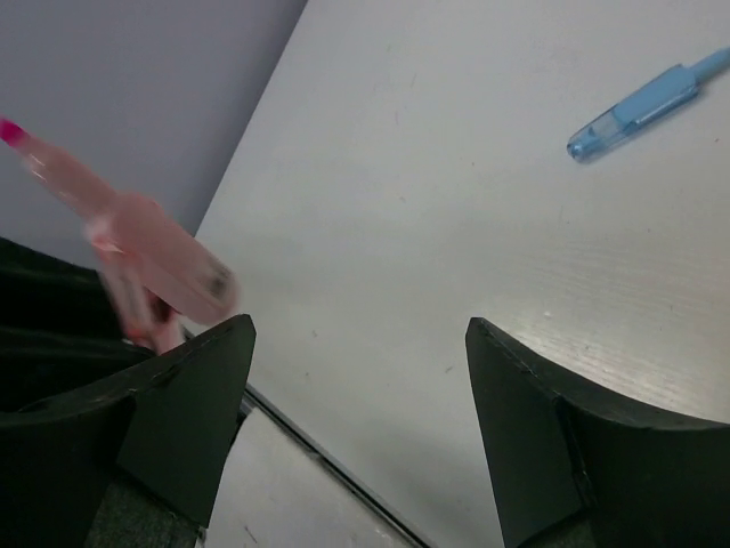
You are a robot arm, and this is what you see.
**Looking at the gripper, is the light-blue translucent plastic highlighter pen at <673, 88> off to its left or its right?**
right

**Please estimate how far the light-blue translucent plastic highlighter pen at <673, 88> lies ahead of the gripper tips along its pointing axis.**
19.3 cm

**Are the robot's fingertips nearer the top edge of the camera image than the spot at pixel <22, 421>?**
yes

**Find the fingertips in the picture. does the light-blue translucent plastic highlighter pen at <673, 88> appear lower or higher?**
higher

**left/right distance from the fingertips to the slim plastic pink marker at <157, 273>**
5.9 cm to the left

